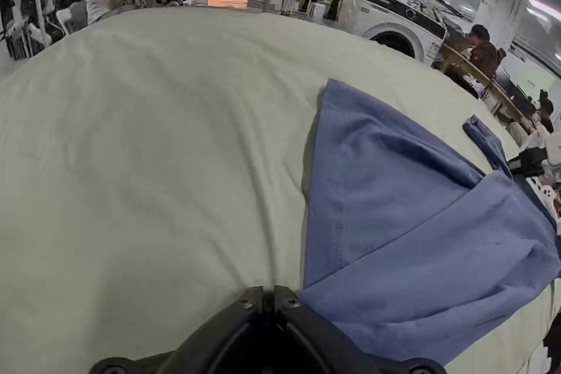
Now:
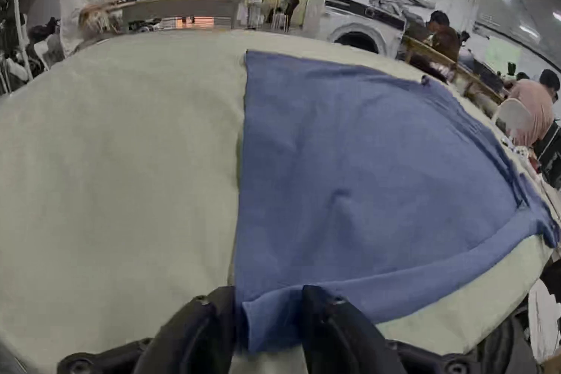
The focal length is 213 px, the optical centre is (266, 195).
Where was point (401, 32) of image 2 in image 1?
[441, 40]
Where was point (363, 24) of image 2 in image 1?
[401, 24]
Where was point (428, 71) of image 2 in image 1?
[461, 83]
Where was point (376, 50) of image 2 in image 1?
[412, 53]
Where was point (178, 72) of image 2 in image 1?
[188, 58]
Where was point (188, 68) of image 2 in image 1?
[201, 53]
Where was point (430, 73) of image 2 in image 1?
[464, 86]
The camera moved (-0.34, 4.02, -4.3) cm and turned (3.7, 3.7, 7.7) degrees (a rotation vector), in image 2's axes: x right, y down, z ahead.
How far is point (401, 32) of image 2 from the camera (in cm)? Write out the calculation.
In image 1: (441, 40)
Lens distortion: too large to triangulate
Depth by eye: about 93.9 cm
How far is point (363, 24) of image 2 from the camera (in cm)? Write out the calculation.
In image 1: (401, 24)
Lens distortion: too large to triangulate
Depth by eye: about 94.4 cm
